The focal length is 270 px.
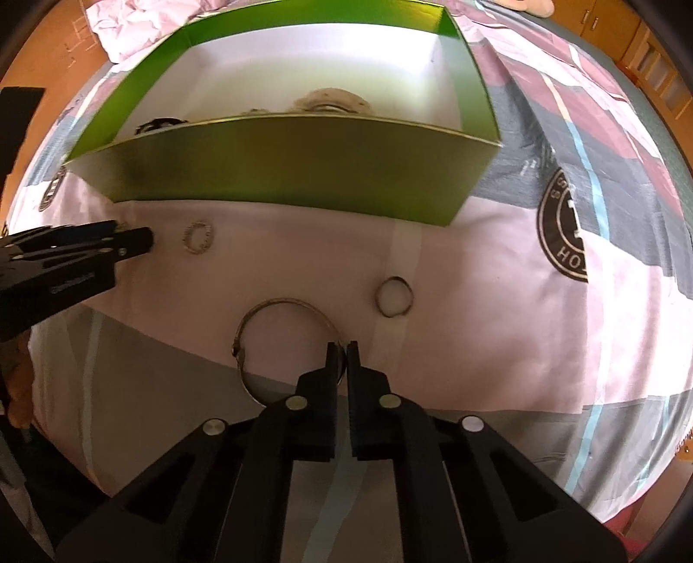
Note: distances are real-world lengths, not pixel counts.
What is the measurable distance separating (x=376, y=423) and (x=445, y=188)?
0.333ft

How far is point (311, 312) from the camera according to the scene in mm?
138

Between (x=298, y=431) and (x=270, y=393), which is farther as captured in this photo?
(x=270, y=393)

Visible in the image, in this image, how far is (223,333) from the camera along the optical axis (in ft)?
0.448

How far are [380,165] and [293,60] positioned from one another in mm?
209

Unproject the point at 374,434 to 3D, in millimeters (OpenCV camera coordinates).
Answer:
(10, 45, 70)

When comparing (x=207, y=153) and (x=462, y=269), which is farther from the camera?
(x=462, y=269)

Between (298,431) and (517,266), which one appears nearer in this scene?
(298,431)

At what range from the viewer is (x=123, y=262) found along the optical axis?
0.498ft

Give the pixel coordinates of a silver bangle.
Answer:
(282,301)

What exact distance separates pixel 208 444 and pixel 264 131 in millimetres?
111

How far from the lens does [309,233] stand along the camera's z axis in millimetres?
148

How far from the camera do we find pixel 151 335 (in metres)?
0.138

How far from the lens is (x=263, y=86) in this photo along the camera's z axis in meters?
0.188

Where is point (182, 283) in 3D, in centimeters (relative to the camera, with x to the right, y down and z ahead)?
(-9.9, 0.0, 14.5)

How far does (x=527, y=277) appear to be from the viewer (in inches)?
5.30

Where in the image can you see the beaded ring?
[198,237]

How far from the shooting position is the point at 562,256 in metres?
0.124

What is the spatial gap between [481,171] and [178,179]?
0.535ft
